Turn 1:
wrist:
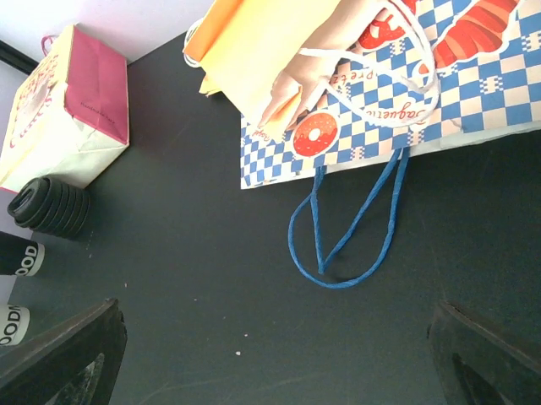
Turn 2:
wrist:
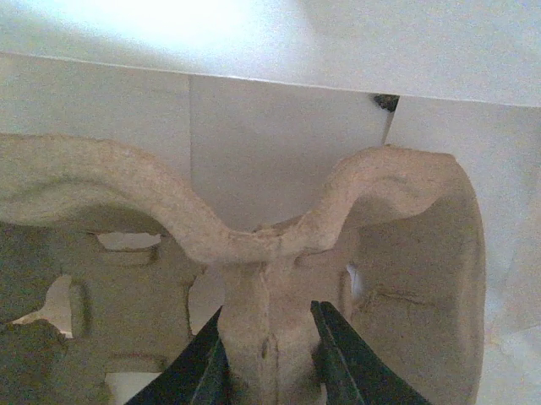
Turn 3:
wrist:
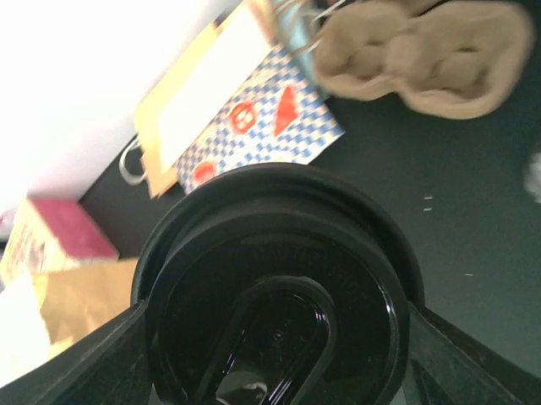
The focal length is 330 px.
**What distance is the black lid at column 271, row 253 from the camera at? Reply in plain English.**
Somewhere near 90 mm.

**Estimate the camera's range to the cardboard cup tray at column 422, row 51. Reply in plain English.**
Looks like 348 mm.

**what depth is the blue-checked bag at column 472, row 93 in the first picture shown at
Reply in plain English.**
About 212 mm.

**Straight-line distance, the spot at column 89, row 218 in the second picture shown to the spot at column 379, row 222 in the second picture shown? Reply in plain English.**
They're about 89 mm apart.

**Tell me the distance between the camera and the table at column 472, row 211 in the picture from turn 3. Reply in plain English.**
It's roughly 363 mm from the lens.

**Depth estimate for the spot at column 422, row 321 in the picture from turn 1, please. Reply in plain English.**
221 mm or so.

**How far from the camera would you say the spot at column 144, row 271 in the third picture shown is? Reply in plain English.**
It's about 104 mm away.

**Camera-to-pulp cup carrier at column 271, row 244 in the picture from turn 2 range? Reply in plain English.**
67 mm or so.

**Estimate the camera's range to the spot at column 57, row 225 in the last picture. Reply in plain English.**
The camera is 716 mm from the spot at column 57, row 225 in the last picture.

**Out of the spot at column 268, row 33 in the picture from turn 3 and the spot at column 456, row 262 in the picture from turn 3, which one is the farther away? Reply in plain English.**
That's the spot at column 268, row 33 in the picture from turn 3.

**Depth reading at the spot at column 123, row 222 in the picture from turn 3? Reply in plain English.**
Estimated at 728 mm.

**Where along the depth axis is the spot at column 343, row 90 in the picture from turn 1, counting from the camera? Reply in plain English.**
Roughly 286 mm.

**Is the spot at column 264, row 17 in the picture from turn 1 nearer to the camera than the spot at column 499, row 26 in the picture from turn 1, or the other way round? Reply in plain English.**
The closer one is the spot at column 499, row 26 in the picture from turn 1.

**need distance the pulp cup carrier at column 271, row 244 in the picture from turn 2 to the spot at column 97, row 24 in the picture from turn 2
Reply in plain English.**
About 106 mm apart.

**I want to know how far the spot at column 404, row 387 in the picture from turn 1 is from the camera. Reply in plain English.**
Maybe 215 mm.

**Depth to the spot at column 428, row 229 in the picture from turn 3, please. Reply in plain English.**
It's roughly 387 mm from the lens.

